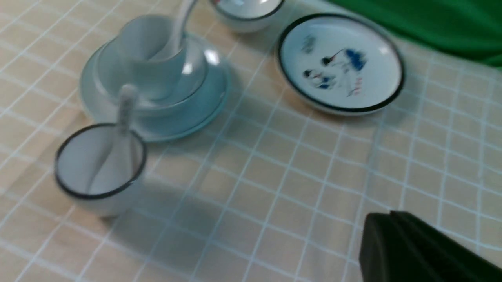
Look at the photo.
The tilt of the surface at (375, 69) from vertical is 69 deg.
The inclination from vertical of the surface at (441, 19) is 4 deg.
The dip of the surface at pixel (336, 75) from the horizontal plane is 1 deg.
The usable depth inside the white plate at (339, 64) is 0.02 m.
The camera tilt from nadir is 35 deg.
